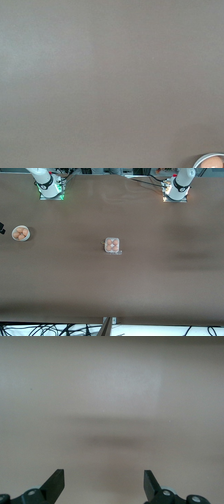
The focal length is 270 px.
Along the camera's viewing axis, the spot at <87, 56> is 0.569m out.
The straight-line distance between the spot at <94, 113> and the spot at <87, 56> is 0.122m.
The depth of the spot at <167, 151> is 0.557m.
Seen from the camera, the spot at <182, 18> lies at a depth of 0.538m.
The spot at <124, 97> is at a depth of 0.564m.
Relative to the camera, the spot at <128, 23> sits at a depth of 0.553m.
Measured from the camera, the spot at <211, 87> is 0.537m away.
